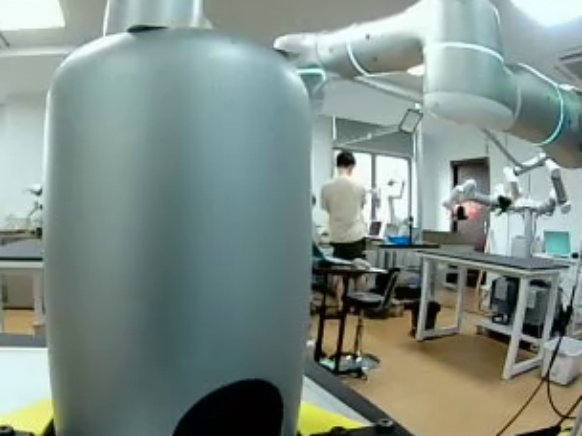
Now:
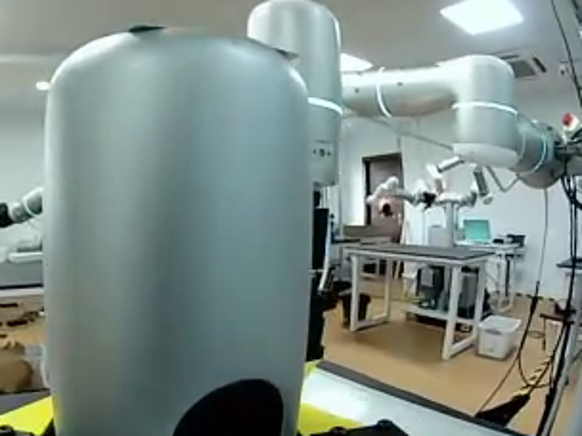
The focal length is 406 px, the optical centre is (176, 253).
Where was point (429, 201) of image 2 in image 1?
[505, 207]
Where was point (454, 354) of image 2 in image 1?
[516, 375]
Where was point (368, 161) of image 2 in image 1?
[457, 165]
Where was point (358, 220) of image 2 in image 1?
[443, 226]
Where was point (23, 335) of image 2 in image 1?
hidden
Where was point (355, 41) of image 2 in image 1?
hidden
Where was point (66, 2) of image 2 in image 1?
out of view
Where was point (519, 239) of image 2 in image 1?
out of view
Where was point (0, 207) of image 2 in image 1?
hidden
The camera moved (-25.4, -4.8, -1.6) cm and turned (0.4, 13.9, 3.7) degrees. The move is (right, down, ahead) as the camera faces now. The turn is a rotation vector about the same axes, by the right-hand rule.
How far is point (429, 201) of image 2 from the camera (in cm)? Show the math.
In image 1: (505, 207)
Lens distortion: too large to triangulate
Estimated depth ≈ 293.1 cm
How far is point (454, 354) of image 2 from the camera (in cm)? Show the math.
In image 1: (516, 375)
Lens distortion: too large to triangulate
Estimated depth ≈ 246.0 cm
